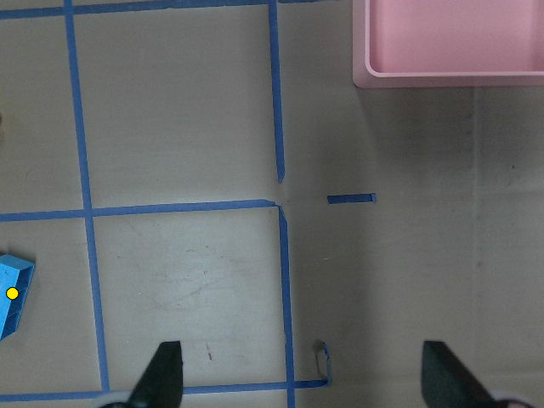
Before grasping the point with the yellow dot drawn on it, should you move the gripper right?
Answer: No
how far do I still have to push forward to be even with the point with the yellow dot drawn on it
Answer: 298 mm
